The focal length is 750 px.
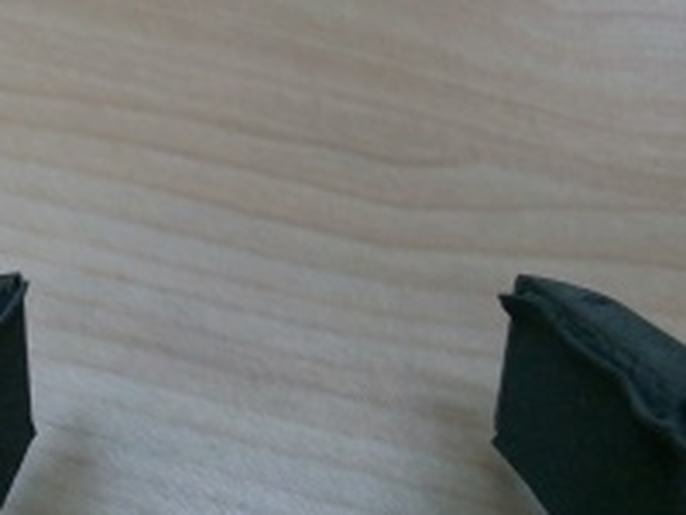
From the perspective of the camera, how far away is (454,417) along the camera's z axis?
120 mm

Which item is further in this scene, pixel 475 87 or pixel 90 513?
pixel 475 87

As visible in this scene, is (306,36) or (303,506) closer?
(303,506)

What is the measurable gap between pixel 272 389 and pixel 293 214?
34 mm

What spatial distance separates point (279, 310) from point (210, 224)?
0.021 metres

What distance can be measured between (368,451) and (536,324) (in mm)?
38

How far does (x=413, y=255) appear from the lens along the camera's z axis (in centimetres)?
13.4

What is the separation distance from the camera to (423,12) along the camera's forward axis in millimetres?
166

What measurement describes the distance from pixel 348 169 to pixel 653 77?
0.219 feet

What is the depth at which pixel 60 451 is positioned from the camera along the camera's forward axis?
107mm

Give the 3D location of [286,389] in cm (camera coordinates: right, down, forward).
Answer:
(-0.9, 2.1, 11.8)

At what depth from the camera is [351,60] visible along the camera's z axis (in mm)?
157

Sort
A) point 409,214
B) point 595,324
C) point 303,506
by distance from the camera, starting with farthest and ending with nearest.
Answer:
point 409,214, point 303,506, point 595,324

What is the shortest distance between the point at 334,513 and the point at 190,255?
0.049 metres

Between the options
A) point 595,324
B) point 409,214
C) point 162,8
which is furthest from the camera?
point 162,8

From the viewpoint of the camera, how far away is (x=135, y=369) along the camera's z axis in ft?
0.380

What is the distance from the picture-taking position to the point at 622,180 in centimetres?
14.9

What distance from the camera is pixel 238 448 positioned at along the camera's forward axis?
11.2cm

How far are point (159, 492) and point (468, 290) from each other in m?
0.061

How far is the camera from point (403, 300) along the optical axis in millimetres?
129

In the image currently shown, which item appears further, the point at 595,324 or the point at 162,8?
the point at 162,8

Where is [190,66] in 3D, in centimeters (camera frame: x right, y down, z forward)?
(-3.2, -3.9, 15.1)

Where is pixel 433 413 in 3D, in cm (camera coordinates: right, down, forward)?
(1.3, 2.4, 12.0)
